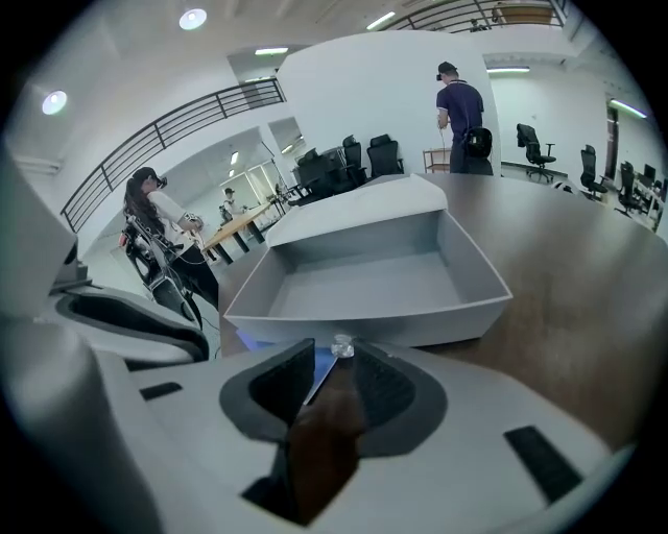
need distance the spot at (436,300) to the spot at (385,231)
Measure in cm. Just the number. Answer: 10.8
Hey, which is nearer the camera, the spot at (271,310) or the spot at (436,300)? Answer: spot at (436,300)
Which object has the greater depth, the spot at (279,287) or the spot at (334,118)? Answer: spot at (334,118)
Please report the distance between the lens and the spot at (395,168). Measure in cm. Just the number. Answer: 218.1
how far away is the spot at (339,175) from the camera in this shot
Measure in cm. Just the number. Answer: 265.6
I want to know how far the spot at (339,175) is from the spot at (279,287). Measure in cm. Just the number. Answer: 293.9
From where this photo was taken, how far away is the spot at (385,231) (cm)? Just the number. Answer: 20.2
